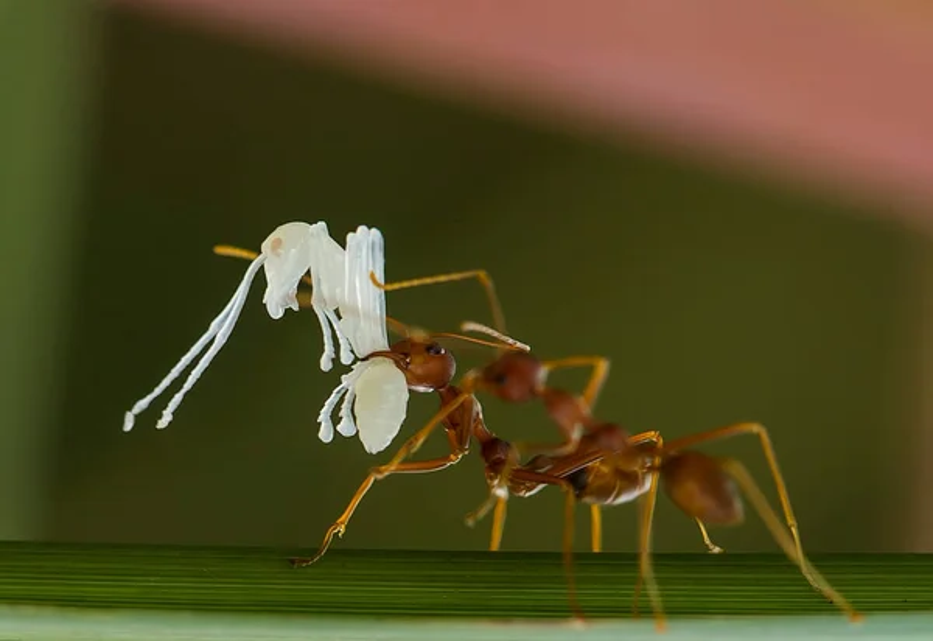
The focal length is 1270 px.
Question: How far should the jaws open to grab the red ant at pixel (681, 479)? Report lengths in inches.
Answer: 0.2 in

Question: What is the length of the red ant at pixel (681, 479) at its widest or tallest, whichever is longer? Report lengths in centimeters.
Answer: 1.1 cm

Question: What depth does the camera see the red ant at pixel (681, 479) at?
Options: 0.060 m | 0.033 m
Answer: 0.033 m

